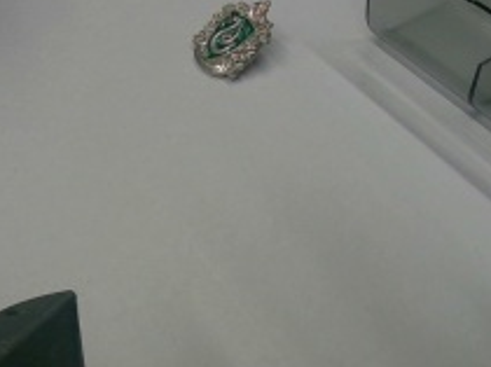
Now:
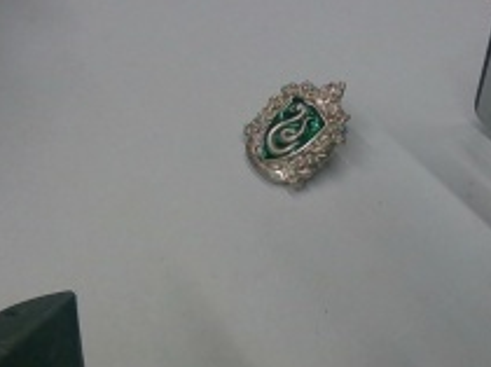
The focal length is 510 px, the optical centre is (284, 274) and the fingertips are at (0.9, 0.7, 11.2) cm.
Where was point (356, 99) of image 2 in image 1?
[280, 20]
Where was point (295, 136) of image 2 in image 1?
[232, 39]
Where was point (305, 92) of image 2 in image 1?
[240, 8]
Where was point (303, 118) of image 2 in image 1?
[238, 26]
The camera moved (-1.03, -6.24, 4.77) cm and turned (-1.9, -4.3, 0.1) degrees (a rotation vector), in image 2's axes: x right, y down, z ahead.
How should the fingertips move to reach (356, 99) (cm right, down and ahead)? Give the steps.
In image 1: (280, 20)
Lens distortion: small
With the camera's turn undone = (280, 20) rotated by (1.9, 4.3, -0.1) degrees = (318, -2)
Shift in y = -2 − 99 = -101 px
Pixels from centre = -2 − 274 = -276 px
Depth = (focal length × move down − pixels from centre × move ahead) ÷ shift = (510 × (-6.24) − (-276) × 4.77) ÷ (-101) = (-3182.4 − (-1316.52)) ÷ (-101) = -1865.88 ÷ (-101) = 18.5 cm
Right of the camera = (x − centre x) × depth ÷ focal length = (356 − 284) × 18.5 ÷ 510 = 2.6 cm
Down from the camera = (y − centre y) × depth ÷ focal length = (99 − 274) × 18.5 ÷ 510 = -6.3 cm
Offset = (right, down, depth) − fingertips = (2.6, -6.3, 18.5) − (0.9, 0.7, 11.2) = (1.7, -7.0, 7.3) cm
Between the fingers? no
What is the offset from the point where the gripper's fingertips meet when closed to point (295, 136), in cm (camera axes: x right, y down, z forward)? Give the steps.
In image 1: (232, 39)
Lens distortion: small
With the camera's turn undone = (232, 39) rotated by (1.9, 4.3, -0.1) degrees = (270, 19)
Shift in y = 19 − 136 = -117 px
Pixels from centre = 19 − 274 = -255 px
Depth = (focal length × move down − pixels from centre × move ahead) ÷ shift = (510 × (-6.24) − (-255) × 4.77) ÷ (-117) = (-3182.4 − (-1216.35)) ÷ (-117) = -1966.05 ÷ (-117) = 16.8 cm
Right of the camera = (x − centre x) × depth ÷ focal length = (295 − 284) × 16.8 ÷ 510 = 0.4 cm
Down from the camera = (y − centre y) × depth ÷ focal length = (136 − 274) × 16.8 ÷ 510 = -4.5 cm
Offset = (right, down, depth) − fingertips = (0.4, -4.5, 16.8) − (0.9, 0.7, 11.2) = (-0.5, -5.2, 5.6) cm
Between the fingers? no
